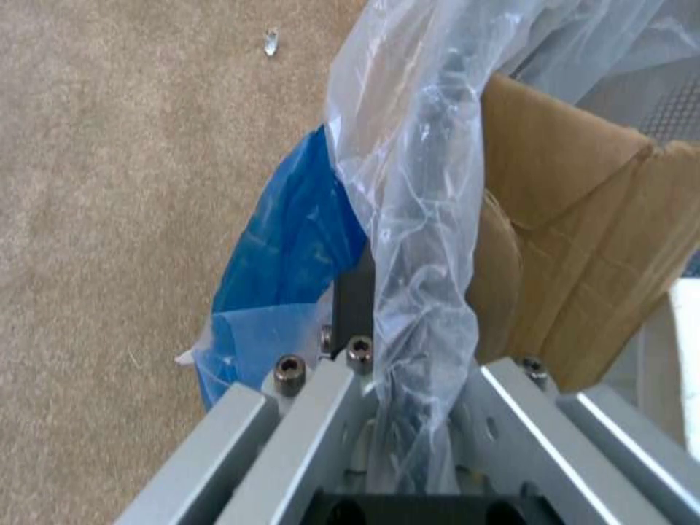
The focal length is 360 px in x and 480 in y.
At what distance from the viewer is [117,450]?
34.7 centimetres

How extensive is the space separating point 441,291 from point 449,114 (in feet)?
0.12

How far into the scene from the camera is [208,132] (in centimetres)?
47.6

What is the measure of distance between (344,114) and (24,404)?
409 millimetres

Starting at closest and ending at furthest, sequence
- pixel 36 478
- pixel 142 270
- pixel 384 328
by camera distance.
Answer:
pixel 384 328
pixel 36 478
pixel 142 270

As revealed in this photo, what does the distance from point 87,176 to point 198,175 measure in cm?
12.9

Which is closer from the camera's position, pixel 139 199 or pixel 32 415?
pixel 32 415

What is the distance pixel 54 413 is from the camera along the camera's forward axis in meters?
0.35

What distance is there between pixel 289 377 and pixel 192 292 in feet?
1.16

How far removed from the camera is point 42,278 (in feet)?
1.26

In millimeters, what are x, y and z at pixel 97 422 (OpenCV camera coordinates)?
(-251, 118, 352)

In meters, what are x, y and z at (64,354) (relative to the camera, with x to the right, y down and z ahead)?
(-0.295, 0.070, 0.366)

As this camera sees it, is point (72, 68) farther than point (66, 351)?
Yes

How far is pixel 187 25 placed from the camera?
0.53m

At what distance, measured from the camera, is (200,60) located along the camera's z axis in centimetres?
50.9

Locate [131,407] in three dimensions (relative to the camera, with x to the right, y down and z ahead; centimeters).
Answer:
(-22.2, 10.9, 36.1)

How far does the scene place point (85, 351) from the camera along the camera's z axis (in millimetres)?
370

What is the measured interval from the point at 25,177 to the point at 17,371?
0.18 metres

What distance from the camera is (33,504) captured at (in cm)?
32.4

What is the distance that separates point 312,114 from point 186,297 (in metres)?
0.26

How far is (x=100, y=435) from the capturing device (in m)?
0.35

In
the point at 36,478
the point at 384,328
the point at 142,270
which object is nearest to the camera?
the point at 384,328

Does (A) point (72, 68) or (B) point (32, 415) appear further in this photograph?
(A) point (72, 68)
